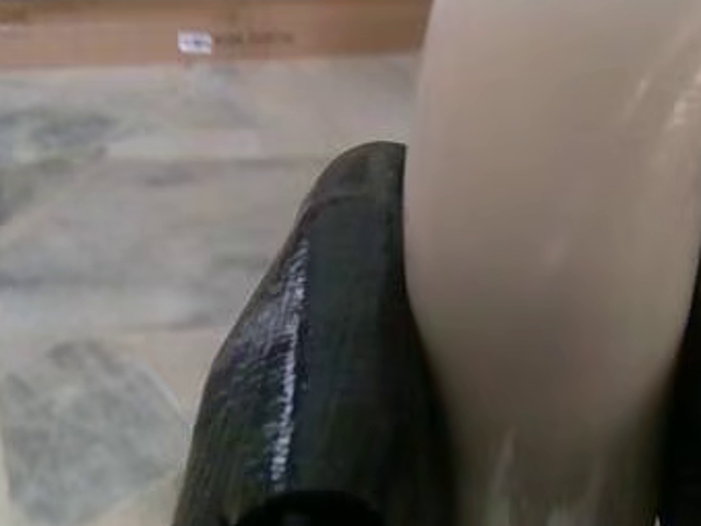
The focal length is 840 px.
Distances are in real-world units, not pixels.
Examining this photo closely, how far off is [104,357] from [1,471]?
14.7 centimetres

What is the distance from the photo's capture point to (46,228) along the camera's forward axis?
1066 millimetres

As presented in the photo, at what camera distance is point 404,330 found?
6.1cm

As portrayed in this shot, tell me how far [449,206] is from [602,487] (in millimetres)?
26

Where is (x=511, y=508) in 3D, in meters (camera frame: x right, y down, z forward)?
(0.013, 0.019, 0.067)

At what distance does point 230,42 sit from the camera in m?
1.291

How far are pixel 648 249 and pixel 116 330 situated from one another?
95.5cm

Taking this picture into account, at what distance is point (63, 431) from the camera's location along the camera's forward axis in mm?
888

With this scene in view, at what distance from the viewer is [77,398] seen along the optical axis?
91.1 cm

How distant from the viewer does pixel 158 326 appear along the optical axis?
97.1 centimetres

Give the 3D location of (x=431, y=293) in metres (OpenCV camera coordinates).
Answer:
(0.006, 0.002, 0.061)

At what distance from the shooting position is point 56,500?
33.22 inches

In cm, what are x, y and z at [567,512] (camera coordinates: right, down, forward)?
(1.7, 1.9, 6.6)

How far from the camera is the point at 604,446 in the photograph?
0.208ft

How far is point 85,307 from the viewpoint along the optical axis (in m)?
0.985
